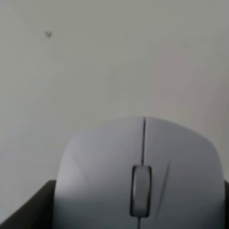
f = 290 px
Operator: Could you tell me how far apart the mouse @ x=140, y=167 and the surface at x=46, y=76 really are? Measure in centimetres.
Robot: 13.6 cm
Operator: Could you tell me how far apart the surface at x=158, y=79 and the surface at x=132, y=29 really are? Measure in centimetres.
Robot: 3.9 cm
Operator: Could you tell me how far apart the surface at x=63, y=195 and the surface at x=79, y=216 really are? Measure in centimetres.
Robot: 0.9 cm
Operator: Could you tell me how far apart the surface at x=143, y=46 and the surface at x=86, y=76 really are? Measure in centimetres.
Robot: 4.5 cm
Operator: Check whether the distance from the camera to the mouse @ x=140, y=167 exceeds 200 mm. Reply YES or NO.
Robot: NO
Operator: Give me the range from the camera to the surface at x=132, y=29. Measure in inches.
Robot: 7.7 in
